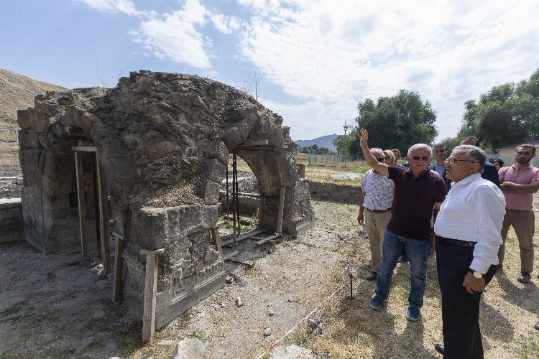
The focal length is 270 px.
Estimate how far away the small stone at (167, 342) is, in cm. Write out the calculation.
Edges: (158, 342), (175, 342)
Physical size: about 21.7 cm
Size in pixels = 175 - 158 = 17 px
Distance from the camera = focal length * physical size / size in pixels = 270 * 21.7 / 17 = 344.6 cm
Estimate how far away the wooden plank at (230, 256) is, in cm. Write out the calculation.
Edges: (223, 259), (238, 251)
Physical size: about 36.3 cm
Size in pixels = sqrt((238 - 223)^2 + (259 - 251)^2) = 17 px
Distance from the camera = focal length * physical size / size in pixels = 270 * 36.3 / 17 = 576.5 cm
